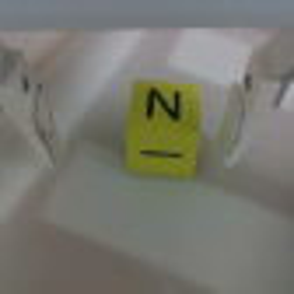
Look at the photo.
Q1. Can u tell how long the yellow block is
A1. Roughly 1.7 inches at its longest.

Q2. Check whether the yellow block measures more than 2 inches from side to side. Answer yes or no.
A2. no

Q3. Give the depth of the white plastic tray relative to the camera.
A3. Estimated at 6.6 inches.

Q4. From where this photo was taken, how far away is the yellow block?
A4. 6.4 inches.

